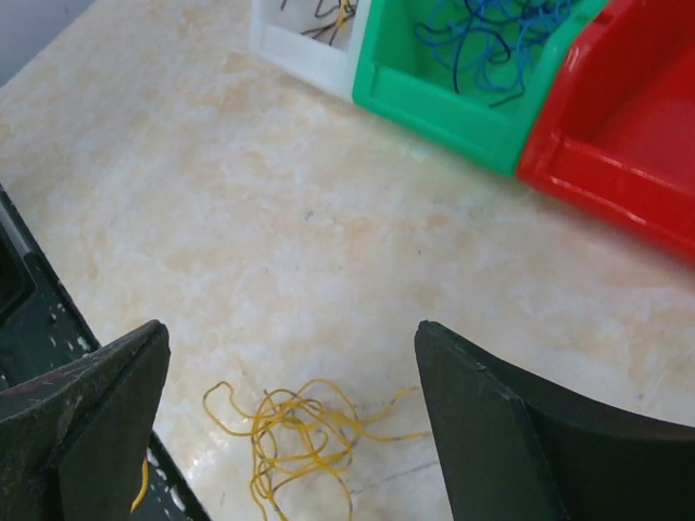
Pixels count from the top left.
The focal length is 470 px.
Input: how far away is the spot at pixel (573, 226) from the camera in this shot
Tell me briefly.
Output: The spot at pixel (573, 226) is at a depth of 10.3 in.
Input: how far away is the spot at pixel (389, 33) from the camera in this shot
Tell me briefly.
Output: The spot at pixel (389, 33) is at a depth of 11.4 in.
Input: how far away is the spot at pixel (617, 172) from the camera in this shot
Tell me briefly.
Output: The spot at pixel (617, 172) is at a depth of 8.7 in.
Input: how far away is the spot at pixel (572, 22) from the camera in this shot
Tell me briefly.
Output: The spot at pixel (572, 22) is at a depth of 8.8 in.
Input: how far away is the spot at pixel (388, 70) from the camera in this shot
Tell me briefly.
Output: The spot at pixel (388, 70) is at a depth of 11.5 in.
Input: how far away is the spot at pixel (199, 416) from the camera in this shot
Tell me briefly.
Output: The spot at pixel (199, 416) is at a depth of 10.7 in.
